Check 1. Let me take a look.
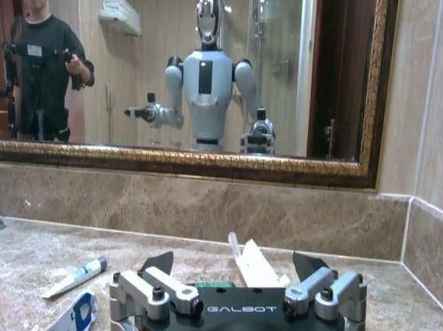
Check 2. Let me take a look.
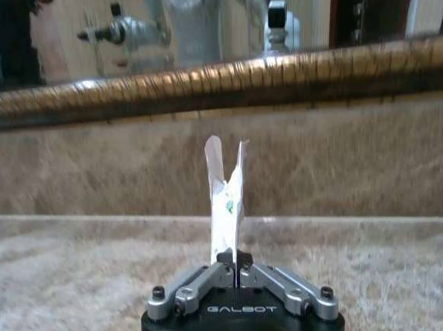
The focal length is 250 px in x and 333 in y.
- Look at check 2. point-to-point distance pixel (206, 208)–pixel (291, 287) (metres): 0.27
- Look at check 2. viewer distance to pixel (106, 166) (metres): 0.41
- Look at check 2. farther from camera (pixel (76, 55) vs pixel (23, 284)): pixel (76, 55)
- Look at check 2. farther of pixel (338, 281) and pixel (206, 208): pixel (206, 208)
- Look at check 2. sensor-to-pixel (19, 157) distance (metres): 0.44
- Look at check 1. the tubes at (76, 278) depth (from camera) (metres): 0.47
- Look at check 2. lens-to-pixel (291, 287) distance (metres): 0.14
